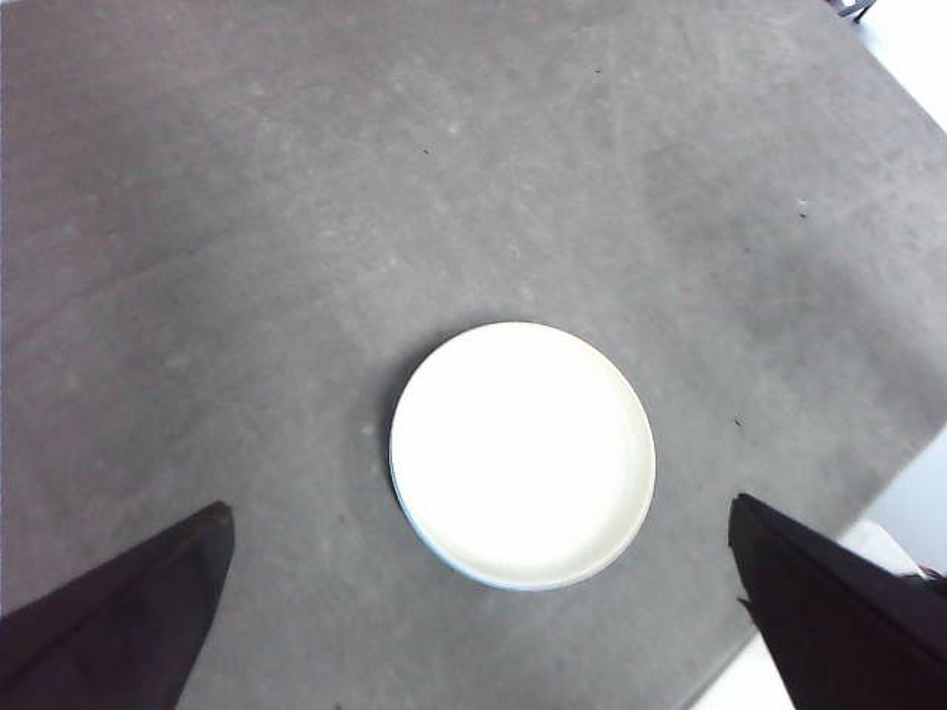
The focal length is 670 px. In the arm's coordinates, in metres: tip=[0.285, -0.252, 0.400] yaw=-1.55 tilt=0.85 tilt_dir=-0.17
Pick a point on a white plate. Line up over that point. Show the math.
White plate: pixel (521, 454)
Spot straight below the gripper: (372, 649)
Offset right in the picture ≈ 0.104 m
Offset up in the picture ≈ 0.137 m
Picture right, in the arm's axes = (cos(yaw), sin(yaw)) = (cos(-1.55), sin(-1.55)) = (0.021, -1.000)
Picture up, in the arm's axes = (-sin(yaw), cos(yaw)) = (1.000, 0.021)
Move = offset right × picture right + offset up × picture up = 0.104 × (0.021, -1.000) + 0.137 × (1.000, 0.021) = (0.139, -0.101) m
Target = tip + move = (0.285, -0.252) + (0.139, -0.101) = (0.424, -0.353) m
Length of the move = √(0.139² + (-0.101)²) = 0.172 m
Lined up already (within 0.02 m)? 0.172 ≥ 0.02, so no
